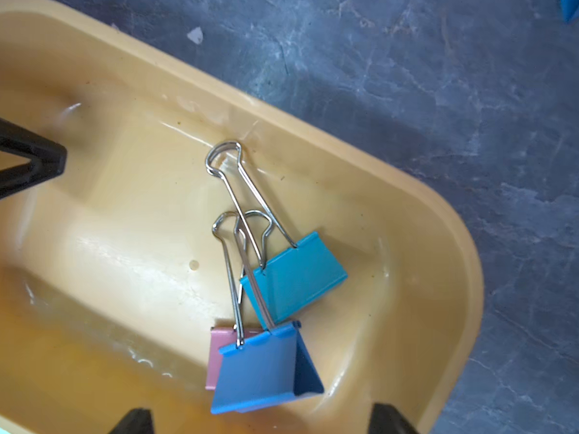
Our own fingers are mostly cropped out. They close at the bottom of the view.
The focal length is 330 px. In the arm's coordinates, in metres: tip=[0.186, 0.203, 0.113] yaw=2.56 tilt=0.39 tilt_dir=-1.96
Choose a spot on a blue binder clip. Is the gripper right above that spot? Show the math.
Blue binder clip: at (302, 272)
Where the gripper would land: (269, 336)
Offset right in the picture ≈ 0.017 m
Offset up in the picture ≈ 0.028 m
Picture right, in the arm's axes = (cos(yaw), sin(yaw)) = (cos(2.56), sin(2.56)) = (-0.836, 0.549)
Picture up, in the arm's axes = (-sin(yaw), cos(yaw)) = (-0.549, -0.836)
Move = offset right × picture right + offset up × picture up = 0.017 × (-0.836, 0.549) + 0.028 × (-0.549, -0.836) = (-0.030, -0.014) m
Goal = tip + move = (0.186, 0.203) + (-0.030, -0.014) = (0.156, 0.189) m
Distance to move = √((-0.030)² + (-0.014)²) = 0.033 m
Lined up (within 0.02 m)? 0.033 ≥ 0.02, so no
